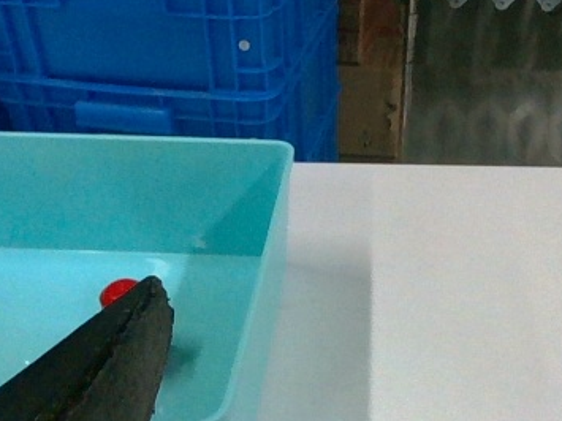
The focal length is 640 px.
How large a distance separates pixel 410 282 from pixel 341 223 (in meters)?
0.09

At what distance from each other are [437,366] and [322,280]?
11.3cm

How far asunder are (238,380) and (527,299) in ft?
0.87

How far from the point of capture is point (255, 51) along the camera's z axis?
2.047 ft

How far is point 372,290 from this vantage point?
0.48 metres

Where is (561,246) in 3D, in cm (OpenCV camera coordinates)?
(23.3, 3.1, 50.8)

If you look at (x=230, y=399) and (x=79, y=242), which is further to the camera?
(x=79, y=242)

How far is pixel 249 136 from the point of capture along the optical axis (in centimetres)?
67.1

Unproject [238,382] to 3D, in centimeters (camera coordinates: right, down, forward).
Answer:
(-1.8, 7.4, 28.6)

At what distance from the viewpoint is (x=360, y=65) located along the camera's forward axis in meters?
1.05

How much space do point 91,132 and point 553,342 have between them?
20.26 inches

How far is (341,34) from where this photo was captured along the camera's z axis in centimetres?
102.2

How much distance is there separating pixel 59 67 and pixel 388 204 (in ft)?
1.23

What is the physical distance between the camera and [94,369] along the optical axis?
8.2cm

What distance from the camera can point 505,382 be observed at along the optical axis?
0.40 metres

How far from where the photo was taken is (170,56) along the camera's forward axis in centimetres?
64.7

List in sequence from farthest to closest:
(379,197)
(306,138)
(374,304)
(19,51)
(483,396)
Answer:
(306,138)
(19,51)
(379,197)
(374,304)
(483,396)

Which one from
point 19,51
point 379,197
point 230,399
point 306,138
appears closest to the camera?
point 230,399

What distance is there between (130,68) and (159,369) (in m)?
0.60

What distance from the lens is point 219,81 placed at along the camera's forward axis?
64.9 cm

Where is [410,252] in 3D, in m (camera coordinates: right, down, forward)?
(0.105, 0.034, 0.510)

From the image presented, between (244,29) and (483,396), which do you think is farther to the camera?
(244,29)

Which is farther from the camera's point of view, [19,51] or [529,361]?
[19,51]
